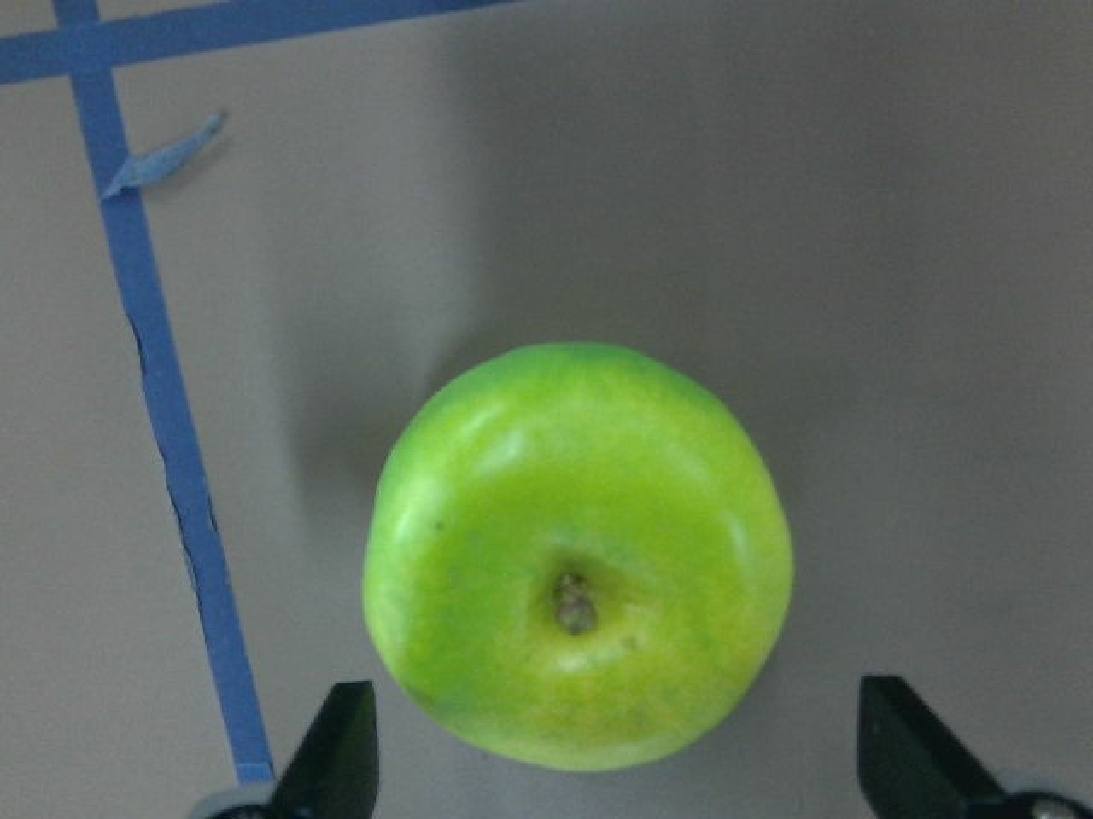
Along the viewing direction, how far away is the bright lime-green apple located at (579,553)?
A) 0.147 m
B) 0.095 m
A
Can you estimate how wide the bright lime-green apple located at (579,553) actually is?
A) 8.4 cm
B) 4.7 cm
A
